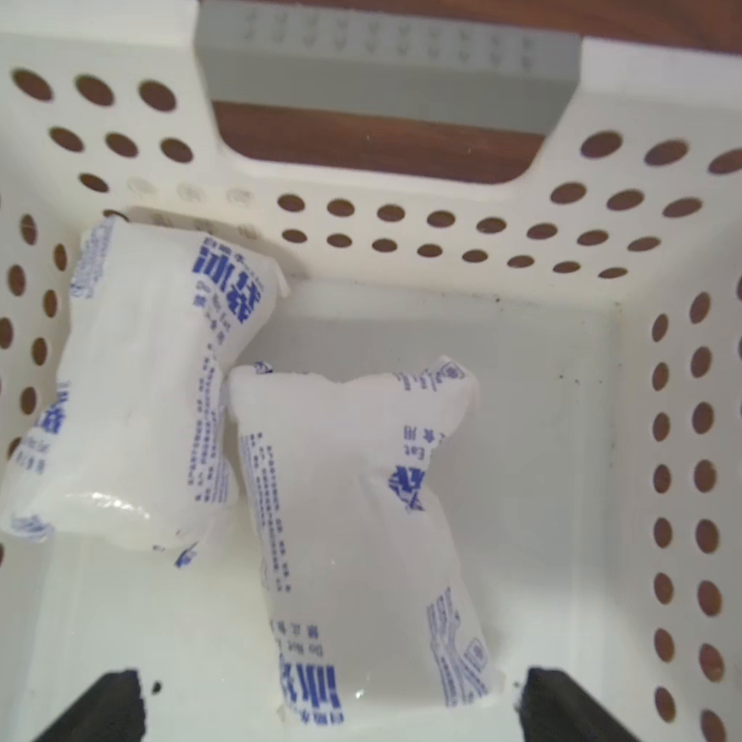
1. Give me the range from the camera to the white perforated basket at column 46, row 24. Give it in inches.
4.3 inches
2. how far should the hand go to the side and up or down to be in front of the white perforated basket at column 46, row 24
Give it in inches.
2.4 inches to the left and 4.5 inches up
